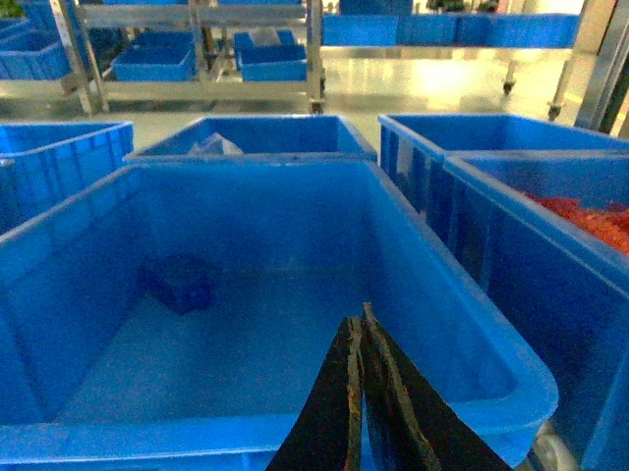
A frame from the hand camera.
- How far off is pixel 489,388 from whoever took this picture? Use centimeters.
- 18.1 centimeters
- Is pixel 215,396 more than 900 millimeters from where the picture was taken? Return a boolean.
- false
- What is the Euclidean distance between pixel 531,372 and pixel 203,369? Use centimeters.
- 32.1 centimeters
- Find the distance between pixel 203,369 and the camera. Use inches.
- 15.6 inches
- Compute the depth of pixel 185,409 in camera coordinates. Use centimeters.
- 35.3 centimeters
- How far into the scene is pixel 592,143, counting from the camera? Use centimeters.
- 71.1 centimeters
